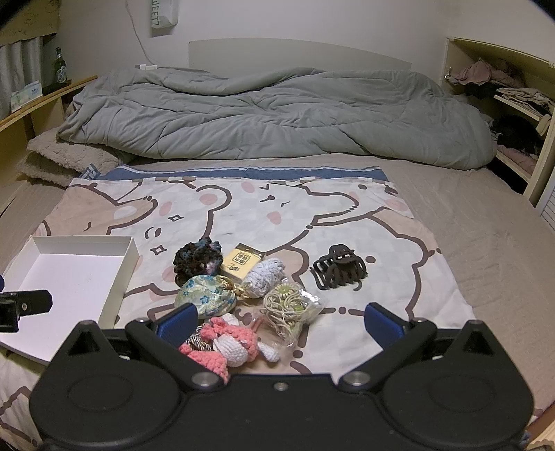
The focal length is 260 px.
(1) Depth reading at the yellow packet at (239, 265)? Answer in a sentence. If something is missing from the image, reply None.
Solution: The camera sees the yellow packet at (239, 265) at a depth of 42 cm.
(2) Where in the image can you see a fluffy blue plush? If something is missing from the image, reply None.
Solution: None
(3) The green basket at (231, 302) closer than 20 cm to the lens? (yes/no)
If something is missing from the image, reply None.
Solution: None
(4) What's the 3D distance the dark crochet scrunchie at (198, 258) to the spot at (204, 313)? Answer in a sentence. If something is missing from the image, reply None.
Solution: The real-world distance between the dark crochet scrunchie at (198, 258) and the spot at (204, 313) is approximately 10 cm.
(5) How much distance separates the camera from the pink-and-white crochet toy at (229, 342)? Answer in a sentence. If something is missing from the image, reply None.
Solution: Looking through the camera, the pink-and-white crochet toy at (229, 342) is about 29 cm away.
